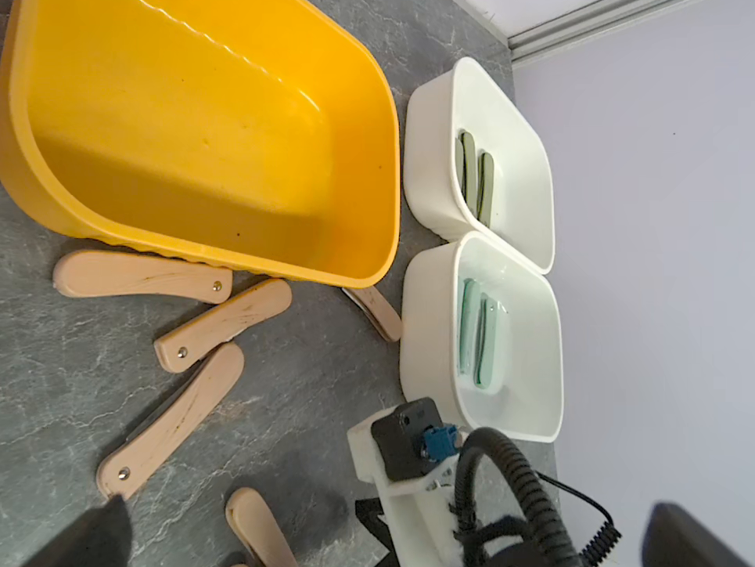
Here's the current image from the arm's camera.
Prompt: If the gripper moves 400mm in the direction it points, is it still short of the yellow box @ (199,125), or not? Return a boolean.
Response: False

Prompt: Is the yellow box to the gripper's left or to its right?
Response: left

